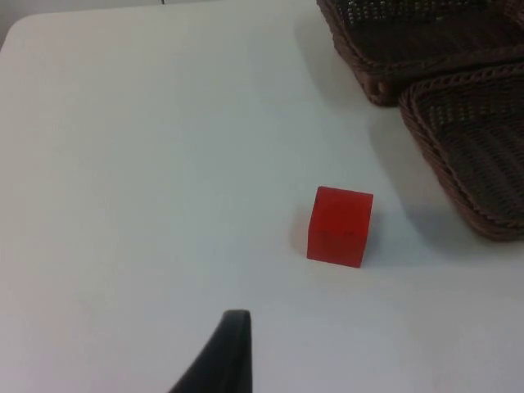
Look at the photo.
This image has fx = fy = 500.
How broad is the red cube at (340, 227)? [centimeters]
about 4.9 cm
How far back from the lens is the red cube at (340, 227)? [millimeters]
about 420 mm
